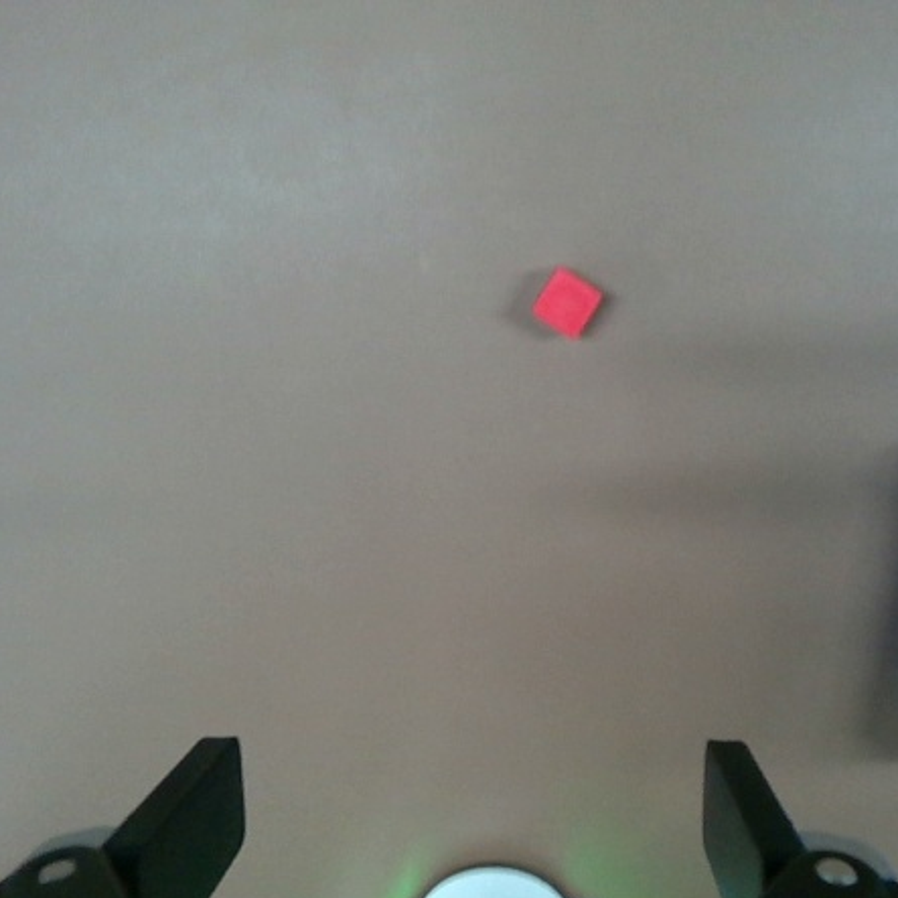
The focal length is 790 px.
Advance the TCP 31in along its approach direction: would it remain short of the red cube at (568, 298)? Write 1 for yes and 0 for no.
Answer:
0
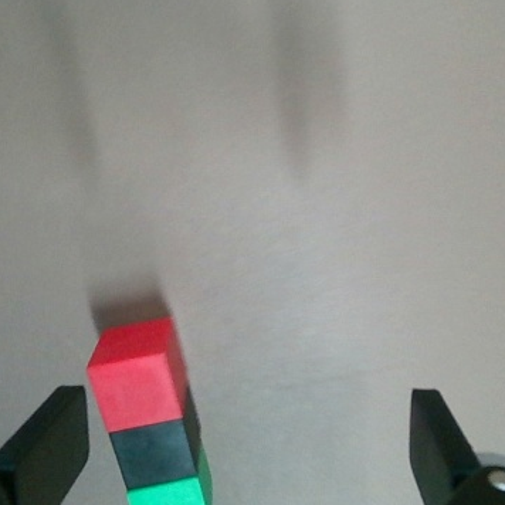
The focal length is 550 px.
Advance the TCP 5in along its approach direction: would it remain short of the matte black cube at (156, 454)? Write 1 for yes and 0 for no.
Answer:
0
